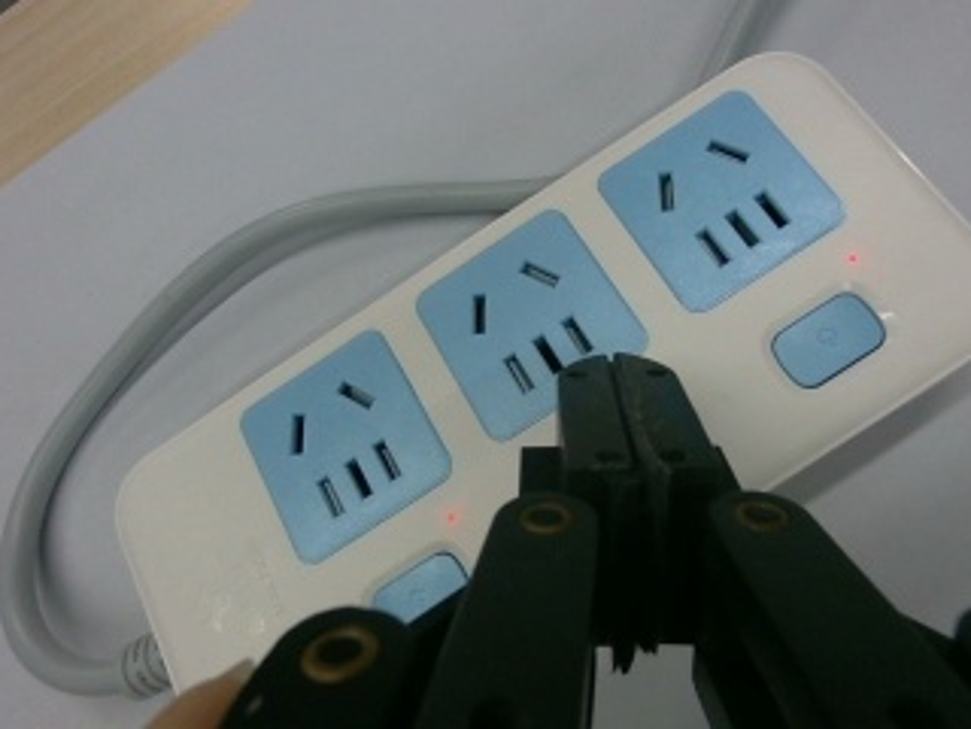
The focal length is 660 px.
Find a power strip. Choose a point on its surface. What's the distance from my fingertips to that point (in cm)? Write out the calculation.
Where the fingertips would meet: at (614, 408), depth ≈ 11.4 cm
Power strip: at (747, 250), depth ≈ 11.9 cm
Forward = object depth - fingertip depth = 11.9 - 11.4 = 0.5 cm
Right of the fingertips ≈ 2.5 cm
Down from the fingertips ≈ -2.8 cm
Total distance = √(forward² + right² + down²) = √(0.5² + 2.5² + (-2.8)²) = 3.8 cm
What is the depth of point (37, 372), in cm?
17.9
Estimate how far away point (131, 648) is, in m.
0.134
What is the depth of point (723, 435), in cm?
11.3
